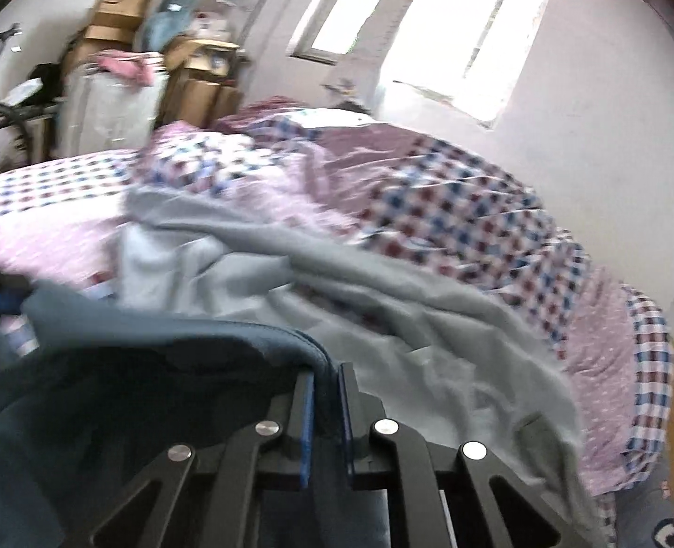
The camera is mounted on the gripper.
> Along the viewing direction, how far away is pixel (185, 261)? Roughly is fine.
around 309 mm
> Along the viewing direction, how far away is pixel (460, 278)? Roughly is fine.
around 490 mm
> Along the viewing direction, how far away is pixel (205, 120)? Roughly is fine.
around 1101 mm
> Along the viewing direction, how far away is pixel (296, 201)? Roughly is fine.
around 543 mm
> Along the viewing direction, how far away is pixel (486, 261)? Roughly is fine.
around 558 mm
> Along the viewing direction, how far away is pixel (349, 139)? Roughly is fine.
around 638 mm
